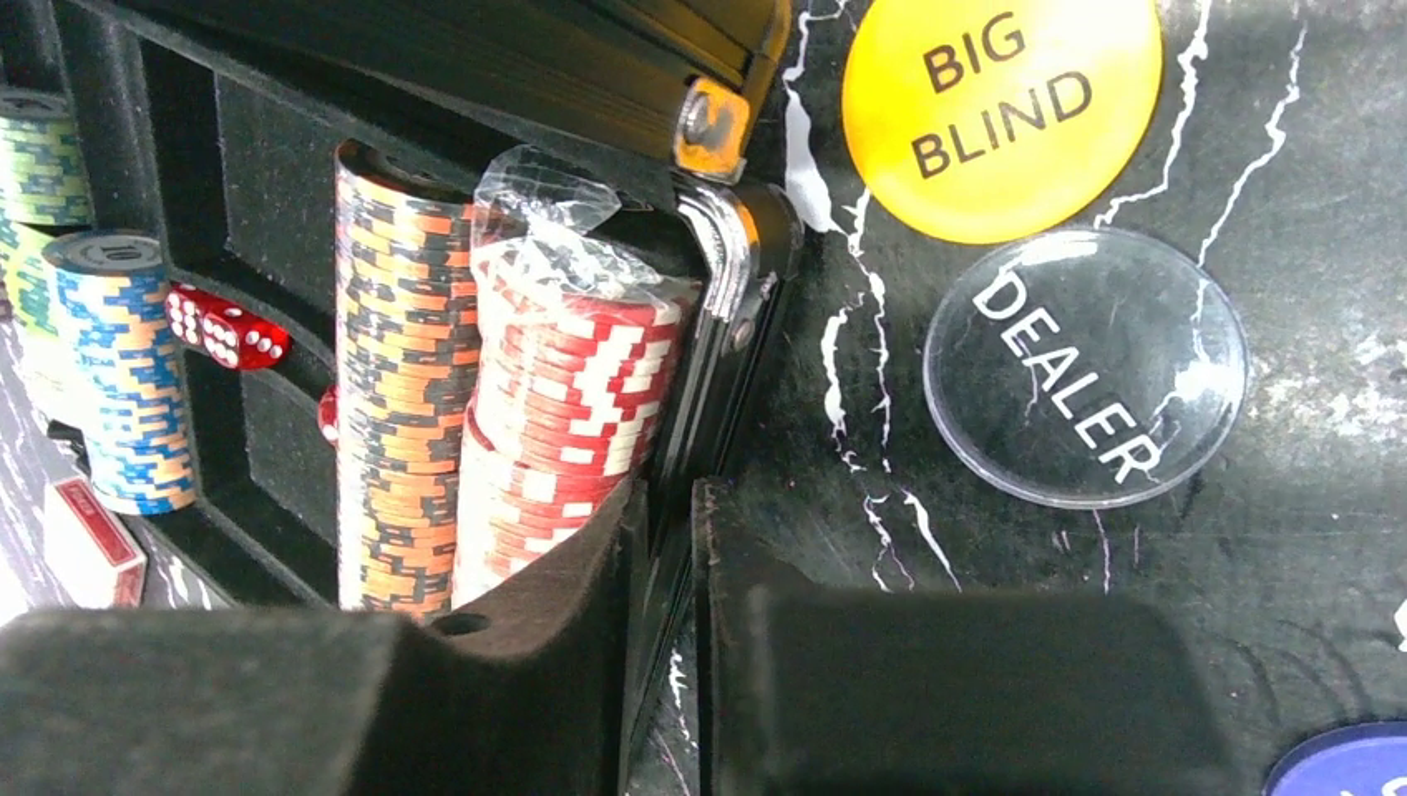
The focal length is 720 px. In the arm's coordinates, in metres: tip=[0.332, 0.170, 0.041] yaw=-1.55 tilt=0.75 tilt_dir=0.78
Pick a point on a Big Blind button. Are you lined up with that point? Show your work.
Big Blind button: pixel (999, 108)
Spot straight below the gripper: (724, 451)
Error right in the picture ≈ 0.052 m
Error up in the picture ≈ 0.073 m
Picture right, in the arm's axes = (cos(yaw), sin(yaw)) = (cos(-1.55), sin(-1.55)) = (0.021, -1.000)
Picture up, in the arm's axes = (-sin(yaw), cos(yaw)) = (1.000, 0.021)
Move = error right × picture right + error up × picture up = 0.052 × (0.021, -1.000) + 0.073 × (1.000, 0.021) = (0.074, -0.050) m
New position = tip + move = (0.332, 0.170) + (0.074, -0.050) = (0.406, 0.120) m
Length of the move = √(0.074² + (-0.050)²) = 0.089 m
Lined up (within 0.02 m)? 0.089 ≥ 0.02, so no
